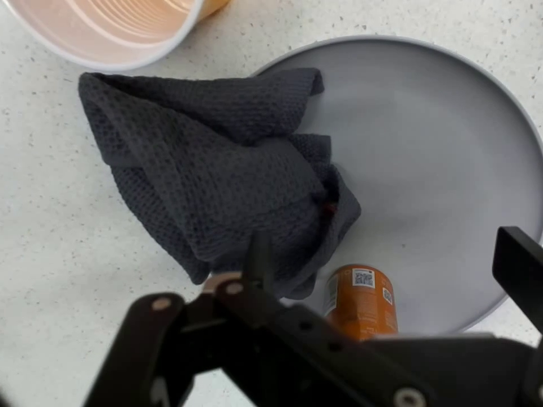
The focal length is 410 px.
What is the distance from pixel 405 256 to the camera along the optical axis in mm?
327

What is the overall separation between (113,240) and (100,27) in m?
0.213

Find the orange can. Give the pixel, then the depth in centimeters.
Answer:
(362,304), 29.5 centimeters

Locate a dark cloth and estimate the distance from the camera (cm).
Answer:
[212, 174], 23.0 cm

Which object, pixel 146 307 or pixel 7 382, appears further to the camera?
pixel 7 382

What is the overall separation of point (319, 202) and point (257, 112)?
73mm

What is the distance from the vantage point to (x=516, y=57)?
0.829 feet

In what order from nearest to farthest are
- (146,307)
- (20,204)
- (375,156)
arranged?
(146,307)
(375,156)
(20,204)

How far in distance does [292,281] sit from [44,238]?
24.2cm

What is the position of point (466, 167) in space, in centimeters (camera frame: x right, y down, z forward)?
(14.0, -2.6, 28.7)

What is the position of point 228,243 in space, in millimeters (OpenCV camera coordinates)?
(-25, 24, 245)

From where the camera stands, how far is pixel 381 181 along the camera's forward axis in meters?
0.303

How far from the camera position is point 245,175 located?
0.236m

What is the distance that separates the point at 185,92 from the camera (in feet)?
0.869

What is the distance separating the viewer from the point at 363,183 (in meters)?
0.307

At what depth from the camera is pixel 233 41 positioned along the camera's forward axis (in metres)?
0.281

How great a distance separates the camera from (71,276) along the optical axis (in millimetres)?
402

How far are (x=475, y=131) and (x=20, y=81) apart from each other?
0.333 metres

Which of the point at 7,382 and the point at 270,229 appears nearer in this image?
the point at 270,229
